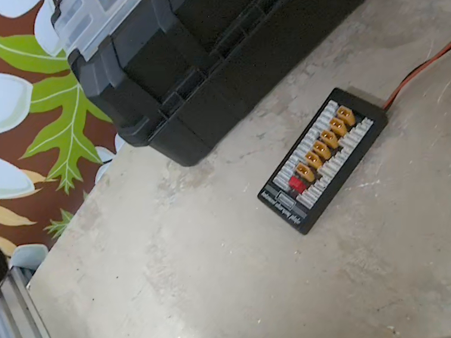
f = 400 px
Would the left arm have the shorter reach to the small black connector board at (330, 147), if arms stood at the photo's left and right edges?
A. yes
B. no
B
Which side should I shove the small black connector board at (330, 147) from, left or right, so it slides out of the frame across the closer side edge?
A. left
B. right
A
